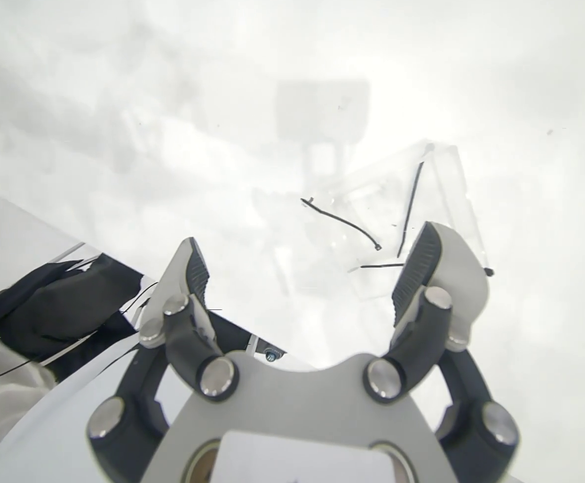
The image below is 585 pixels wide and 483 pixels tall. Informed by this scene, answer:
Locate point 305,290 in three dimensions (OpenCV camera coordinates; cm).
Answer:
(1.5, 5.3, 24.9)

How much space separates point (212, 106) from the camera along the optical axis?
0.575 feet

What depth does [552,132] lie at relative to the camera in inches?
5.05

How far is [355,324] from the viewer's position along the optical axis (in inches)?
9.97

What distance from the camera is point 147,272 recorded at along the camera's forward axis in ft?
0.997

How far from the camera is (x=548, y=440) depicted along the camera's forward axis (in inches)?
10.54

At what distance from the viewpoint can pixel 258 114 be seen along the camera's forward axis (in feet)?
0.556

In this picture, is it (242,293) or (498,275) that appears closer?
(498,275)

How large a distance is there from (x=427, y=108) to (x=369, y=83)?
0.044 m

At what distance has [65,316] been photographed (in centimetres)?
69.1

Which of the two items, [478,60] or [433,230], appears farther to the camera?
[478,60]

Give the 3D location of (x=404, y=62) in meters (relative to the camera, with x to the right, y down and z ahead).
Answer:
(0.074, -0.118, 0.130)

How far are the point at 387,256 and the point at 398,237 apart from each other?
0.022 metres

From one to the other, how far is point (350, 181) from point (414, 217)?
0.204 feet

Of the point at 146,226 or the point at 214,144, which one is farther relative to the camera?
the point at 146,226

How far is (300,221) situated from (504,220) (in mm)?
165

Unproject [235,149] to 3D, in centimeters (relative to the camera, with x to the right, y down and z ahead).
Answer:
(-4.9, -8.2, 18.8)

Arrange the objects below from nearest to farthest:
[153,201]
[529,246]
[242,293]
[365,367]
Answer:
1. [365,367]
2. [529,246]
3. [153,201]
4. [242,293]

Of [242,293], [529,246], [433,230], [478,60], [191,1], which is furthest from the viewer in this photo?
[242,293]

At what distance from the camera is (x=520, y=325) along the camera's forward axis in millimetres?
203

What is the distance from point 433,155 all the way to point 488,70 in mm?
56

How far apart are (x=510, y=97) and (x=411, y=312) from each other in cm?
16.1

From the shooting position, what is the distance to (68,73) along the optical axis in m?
0.192
